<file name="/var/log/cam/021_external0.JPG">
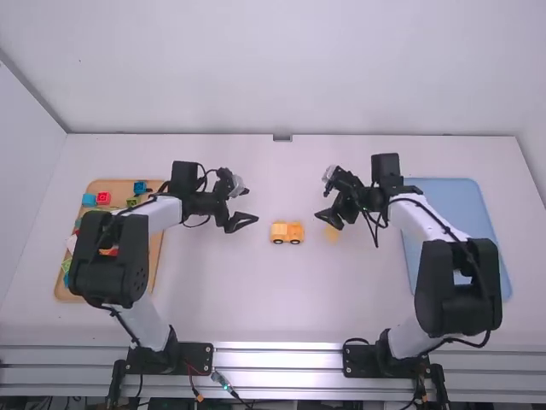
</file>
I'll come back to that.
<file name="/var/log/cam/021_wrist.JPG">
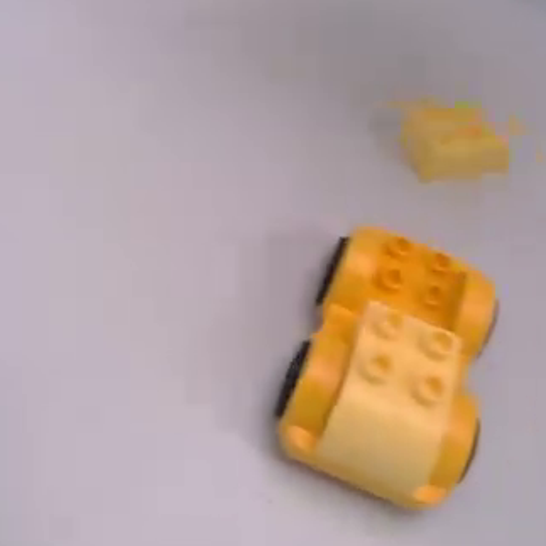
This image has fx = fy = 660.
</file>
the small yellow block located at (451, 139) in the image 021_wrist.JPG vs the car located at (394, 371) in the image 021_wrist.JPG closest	The car
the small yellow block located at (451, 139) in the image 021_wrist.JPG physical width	5.0 cm
